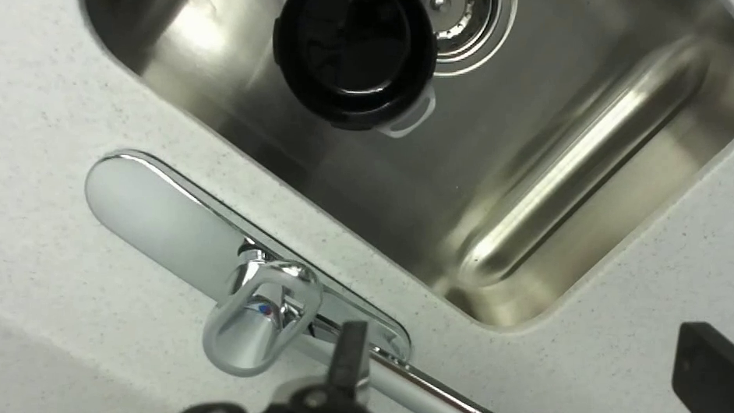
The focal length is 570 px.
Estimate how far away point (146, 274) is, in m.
0.399
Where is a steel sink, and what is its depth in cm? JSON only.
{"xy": [531, 126], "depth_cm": 52.4}
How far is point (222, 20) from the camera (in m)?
0.458
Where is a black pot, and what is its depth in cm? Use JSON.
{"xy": [355, 47], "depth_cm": 42.0}
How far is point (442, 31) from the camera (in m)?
0.497
